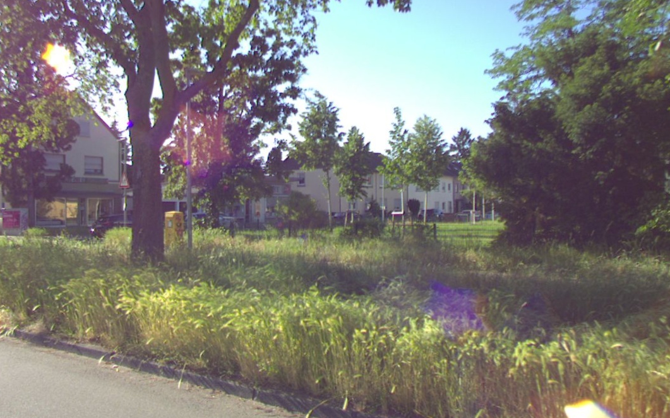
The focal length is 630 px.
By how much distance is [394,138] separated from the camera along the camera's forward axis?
83.1 feet

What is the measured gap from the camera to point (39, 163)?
40082 mm

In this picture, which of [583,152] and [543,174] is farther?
[543,174]

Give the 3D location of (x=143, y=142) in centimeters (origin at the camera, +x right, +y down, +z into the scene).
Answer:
(-332, -113, 1054)

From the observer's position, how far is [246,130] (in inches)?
934

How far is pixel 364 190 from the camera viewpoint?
38.2 metres

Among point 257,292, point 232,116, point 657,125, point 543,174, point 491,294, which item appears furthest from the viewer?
point 232,116

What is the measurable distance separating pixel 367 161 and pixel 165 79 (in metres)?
28.4

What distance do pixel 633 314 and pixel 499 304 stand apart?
119cm

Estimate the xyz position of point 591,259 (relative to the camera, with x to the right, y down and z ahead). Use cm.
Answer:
(551, 106, 1474)

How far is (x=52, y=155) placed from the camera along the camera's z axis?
132 ft

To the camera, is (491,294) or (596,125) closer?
(491,294)

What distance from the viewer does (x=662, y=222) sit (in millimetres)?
14494

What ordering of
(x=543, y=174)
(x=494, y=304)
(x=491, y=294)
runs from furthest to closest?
(x=543, y=174)
(x=491, y=294)
(x=494, y=304)

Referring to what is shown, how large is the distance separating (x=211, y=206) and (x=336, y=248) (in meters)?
6.02

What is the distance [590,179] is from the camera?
16.0 meters

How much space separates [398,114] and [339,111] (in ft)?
25.5

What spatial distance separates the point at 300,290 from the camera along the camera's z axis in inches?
320

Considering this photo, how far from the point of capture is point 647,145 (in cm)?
1511

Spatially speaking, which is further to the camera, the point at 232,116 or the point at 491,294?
the point at 232,116

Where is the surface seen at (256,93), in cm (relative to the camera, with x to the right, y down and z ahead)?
(-284, -398, 2212)

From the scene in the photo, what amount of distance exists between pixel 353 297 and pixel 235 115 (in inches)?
650

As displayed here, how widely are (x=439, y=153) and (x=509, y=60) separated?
10.1 m
